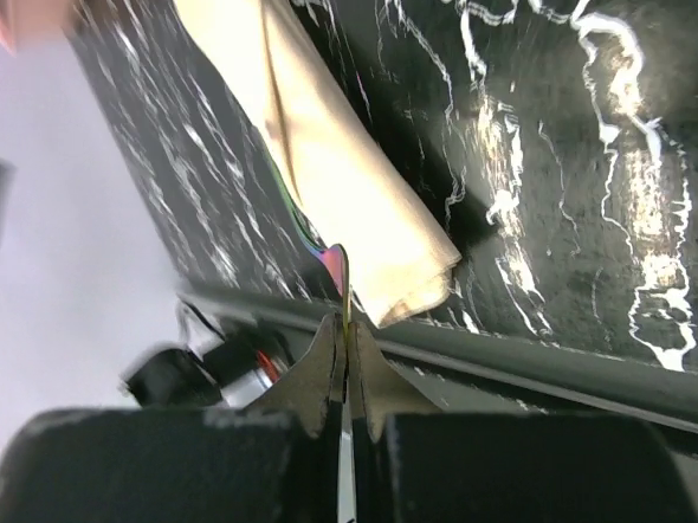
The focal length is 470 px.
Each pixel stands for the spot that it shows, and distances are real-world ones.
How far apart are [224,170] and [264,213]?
6.9 centimetres

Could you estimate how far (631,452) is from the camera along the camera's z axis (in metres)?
0.03

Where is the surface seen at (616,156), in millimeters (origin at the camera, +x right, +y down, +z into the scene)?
(101, -39, 173)

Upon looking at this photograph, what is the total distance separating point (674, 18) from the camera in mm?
143

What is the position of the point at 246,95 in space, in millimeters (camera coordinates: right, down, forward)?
(-70, -113, 317)

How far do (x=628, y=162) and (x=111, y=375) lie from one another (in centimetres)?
82.6

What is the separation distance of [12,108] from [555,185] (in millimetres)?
782

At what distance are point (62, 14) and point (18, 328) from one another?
0.45m

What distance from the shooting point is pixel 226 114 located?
1.316 feet

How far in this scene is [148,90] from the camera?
1.716ft

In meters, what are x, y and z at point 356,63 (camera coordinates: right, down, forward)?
(0.004, -0.110, 0.257)

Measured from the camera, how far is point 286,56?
0.859 ft

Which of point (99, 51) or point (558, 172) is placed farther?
point (99, 51)

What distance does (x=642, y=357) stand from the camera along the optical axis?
0.20 metres

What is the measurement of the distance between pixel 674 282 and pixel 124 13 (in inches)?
21.29

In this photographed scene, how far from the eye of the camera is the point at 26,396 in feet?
2.33

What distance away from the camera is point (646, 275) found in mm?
182

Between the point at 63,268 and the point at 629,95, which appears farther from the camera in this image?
the point at 63,268

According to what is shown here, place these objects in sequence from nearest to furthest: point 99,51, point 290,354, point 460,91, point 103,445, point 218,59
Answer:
point 103,445
point 460,91
point 218,59
point 290,354
point 99,51

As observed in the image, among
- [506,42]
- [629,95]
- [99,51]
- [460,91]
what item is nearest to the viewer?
[629,95]

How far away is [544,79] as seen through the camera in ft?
0.59

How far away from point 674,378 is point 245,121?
1.100 ft

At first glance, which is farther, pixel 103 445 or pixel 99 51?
pixel 99 51
